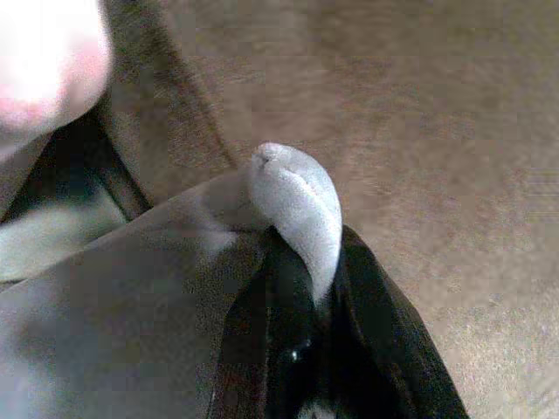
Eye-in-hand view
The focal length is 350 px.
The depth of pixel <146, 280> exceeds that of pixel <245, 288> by 4.1 centimeters.
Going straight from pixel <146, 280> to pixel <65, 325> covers 3.3 centimeters.
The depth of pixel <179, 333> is 10.3 centimeters.
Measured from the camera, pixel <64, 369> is 11.3 centimeters away.
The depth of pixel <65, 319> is 11.6 centimeters.
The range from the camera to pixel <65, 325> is 11.6 centimeters.
